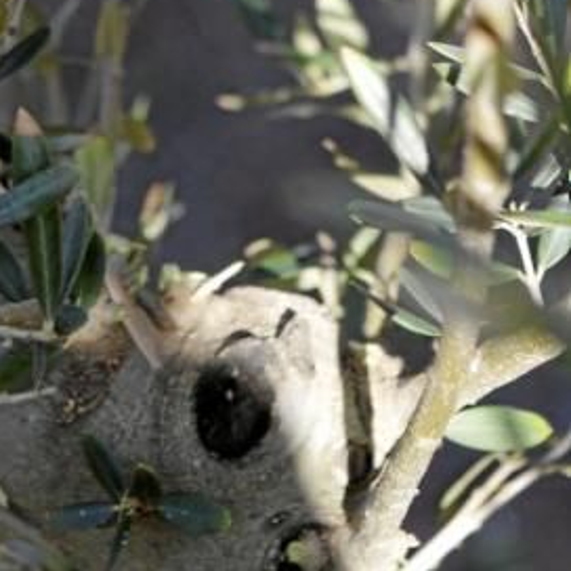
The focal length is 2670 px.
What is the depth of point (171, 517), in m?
0.645
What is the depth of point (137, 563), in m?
0.672
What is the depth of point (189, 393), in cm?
66.1
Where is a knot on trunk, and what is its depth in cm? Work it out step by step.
Location: (229, 412)
Edges: (213, 362), (244, 456)
Apparent size = √((244 − 213)² + (456 − 362)²) = 99 px
Physical size ≈ 2.5 cm
Distance from the camera = focal length × physical size ÷ apparent size = 2670 × 2.5 ÷ 99 = 67.4 cm
